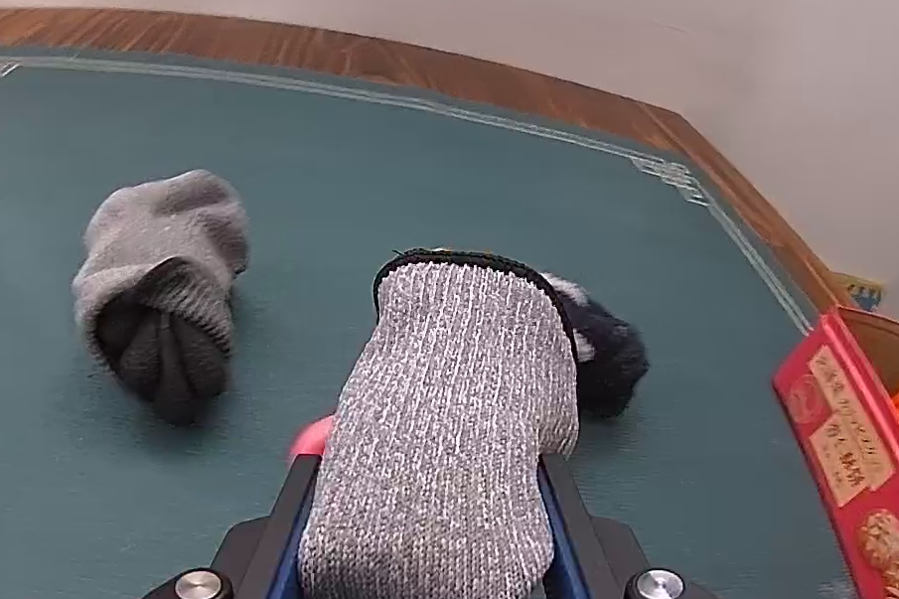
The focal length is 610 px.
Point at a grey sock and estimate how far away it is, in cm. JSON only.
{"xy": [428, 537], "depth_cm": 8.9}
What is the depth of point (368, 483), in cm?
9.7
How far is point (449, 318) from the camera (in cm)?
13.1
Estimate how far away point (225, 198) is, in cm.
24.7
